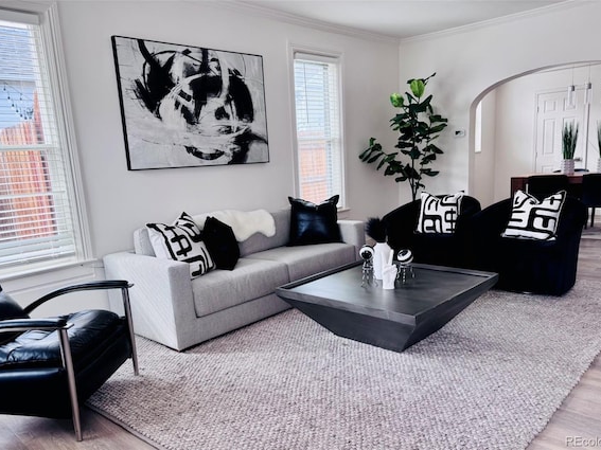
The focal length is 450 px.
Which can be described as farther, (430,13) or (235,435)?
(430,13)

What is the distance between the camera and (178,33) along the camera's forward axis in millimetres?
3799

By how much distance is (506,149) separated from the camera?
27.8ft

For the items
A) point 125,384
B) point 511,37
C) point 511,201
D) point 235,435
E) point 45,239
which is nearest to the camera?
point 235,435

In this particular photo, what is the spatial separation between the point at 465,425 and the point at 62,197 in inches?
118

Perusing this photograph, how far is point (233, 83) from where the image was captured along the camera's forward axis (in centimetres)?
420

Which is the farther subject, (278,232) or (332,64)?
(332,64)

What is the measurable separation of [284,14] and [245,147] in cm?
145

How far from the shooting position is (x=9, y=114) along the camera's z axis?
2992 mm

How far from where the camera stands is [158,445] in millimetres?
2007

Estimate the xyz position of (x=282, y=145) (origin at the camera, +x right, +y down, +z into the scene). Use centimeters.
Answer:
(-19, -85, 476)

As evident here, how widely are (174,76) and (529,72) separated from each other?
4.03m

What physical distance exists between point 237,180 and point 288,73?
1315 millimetres

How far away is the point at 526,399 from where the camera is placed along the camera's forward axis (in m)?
2.22

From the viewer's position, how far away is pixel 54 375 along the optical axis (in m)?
1.97

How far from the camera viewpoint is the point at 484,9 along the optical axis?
4.77 meters

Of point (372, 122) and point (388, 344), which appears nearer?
point (388, 344)

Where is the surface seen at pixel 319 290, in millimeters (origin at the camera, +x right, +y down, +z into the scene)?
(122, 422, 2869)

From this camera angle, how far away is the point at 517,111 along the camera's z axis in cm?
828

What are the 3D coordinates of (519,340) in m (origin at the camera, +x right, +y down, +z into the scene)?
(1.42, 0.75, 2.91)

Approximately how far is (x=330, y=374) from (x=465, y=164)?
4.07m

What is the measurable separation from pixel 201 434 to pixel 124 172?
2.25 m

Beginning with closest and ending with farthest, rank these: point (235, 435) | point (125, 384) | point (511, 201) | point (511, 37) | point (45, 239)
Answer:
point (235, 435), point (125, 384), point (45, 239), point (511, 201), point (511, 37)
